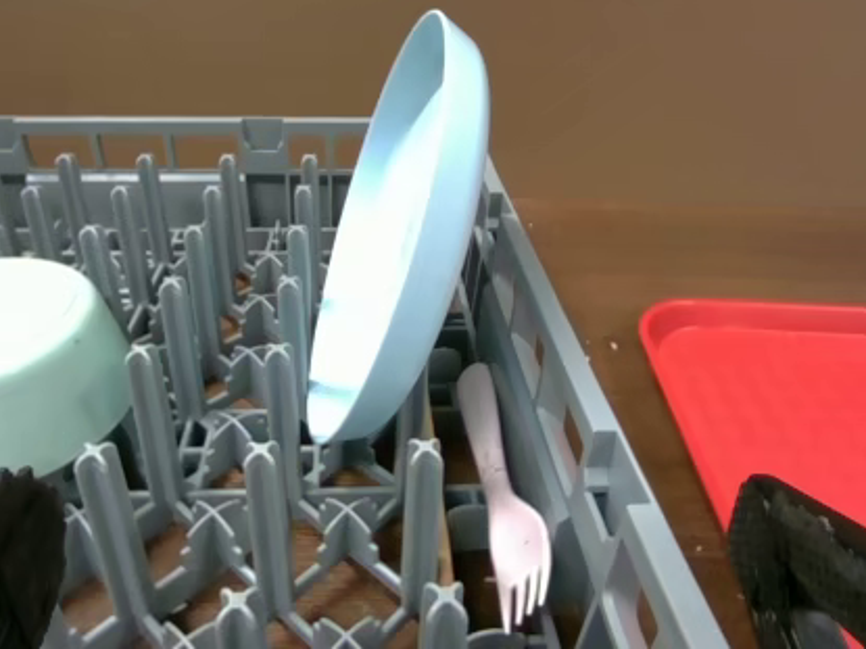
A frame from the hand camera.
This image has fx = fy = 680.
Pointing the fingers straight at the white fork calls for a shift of 4.5 centimeters to the right and 12.3 centimeters down.
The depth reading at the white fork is 24.8 centimeters.
